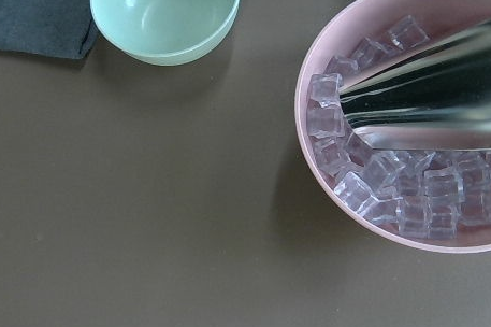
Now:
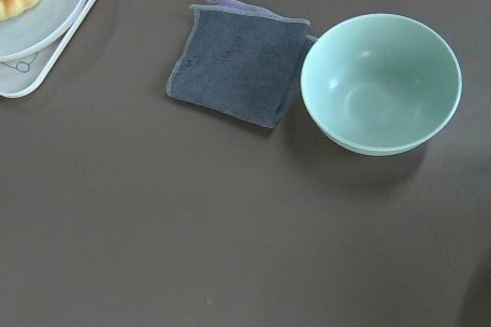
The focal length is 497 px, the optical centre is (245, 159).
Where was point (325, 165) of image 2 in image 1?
[137, 85]
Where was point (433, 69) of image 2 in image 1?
out of view
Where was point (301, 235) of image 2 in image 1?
[122, 156]
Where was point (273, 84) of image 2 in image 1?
[76, 15]
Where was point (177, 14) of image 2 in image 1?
out of view
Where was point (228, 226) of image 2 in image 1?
[50, 162]
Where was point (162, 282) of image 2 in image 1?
out of view
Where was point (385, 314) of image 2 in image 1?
[206, 212]
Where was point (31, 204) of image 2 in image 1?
out of view
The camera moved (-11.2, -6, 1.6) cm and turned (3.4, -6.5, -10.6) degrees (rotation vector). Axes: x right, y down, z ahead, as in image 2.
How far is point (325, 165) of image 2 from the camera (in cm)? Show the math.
Match in image 1: (137, 85)
Lens distortion: small
Without the rotation = (137, 85) rotated by (-3.4, 6.5, 10.6) degrees = (207, 103)
Disparity in x = 207 - 325 = -118 px
Pixels from centre = 207 - 245 = -38 px
Depth = (focal length × move right - pixels from centre × move ahead) / disparity = (497 × (-11.2) - (-38) × 1.6) / (-118) = (-5566.4 - (-60.8)) / (-118) = -5505.6 / (-118) = 46.7 cm
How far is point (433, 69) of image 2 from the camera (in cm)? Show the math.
Match in image 1: out of view, so can't triangulate
Depth ≈ 44.3 cm
